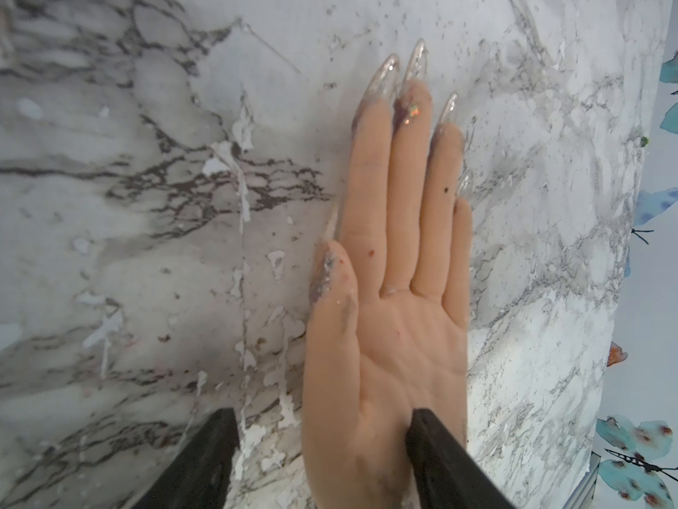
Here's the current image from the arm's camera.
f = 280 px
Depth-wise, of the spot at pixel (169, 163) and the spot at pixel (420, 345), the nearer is the spot at pixel (169, 163).
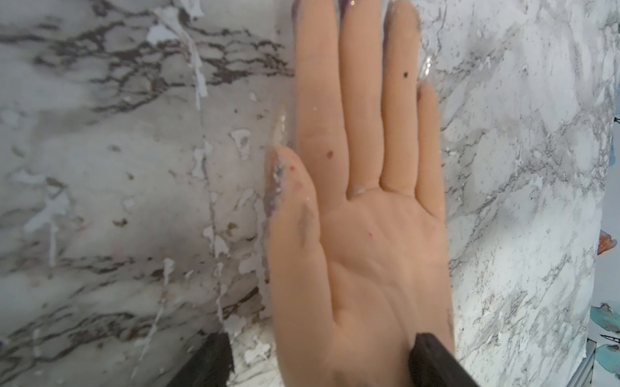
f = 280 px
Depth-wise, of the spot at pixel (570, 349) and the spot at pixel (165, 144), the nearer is the spot at pixel (165, 144).
